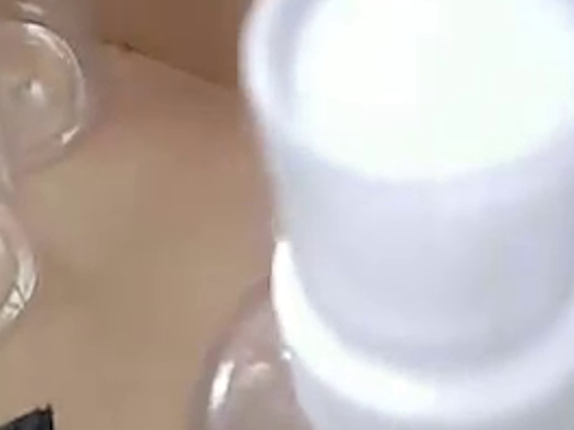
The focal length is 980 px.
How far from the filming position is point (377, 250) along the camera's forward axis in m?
0.06

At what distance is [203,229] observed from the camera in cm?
21.4

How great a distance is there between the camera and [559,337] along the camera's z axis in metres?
0.07

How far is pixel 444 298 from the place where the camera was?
6.6 centimetres

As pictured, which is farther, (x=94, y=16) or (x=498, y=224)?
(x=94, y=16)

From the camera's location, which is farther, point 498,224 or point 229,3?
point 229,3

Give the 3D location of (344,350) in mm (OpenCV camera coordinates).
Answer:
(4, 10, 75)

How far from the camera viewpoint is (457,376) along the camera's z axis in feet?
0.24

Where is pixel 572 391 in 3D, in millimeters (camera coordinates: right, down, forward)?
(22, 14, 79)

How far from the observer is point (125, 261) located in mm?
208

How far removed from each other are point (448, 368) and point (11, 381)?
138 millimetres

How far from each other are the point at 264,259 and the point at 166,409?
0.04m

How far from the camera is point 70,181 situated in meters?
0.22

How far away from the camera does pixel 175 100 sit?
23.0 cm

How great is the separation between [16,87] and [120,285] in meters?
0.05

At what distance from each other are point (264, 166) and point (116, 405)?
0.07 m

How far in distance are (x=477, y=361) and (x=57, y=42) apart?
15.5 centimetres

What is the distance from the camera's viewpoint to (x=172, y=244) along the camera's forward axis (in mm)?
211

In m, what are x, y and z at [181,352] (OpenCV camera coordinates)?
(-0.021, 0.028, 0.199)

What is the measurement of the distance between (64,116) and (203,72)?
0.04 m
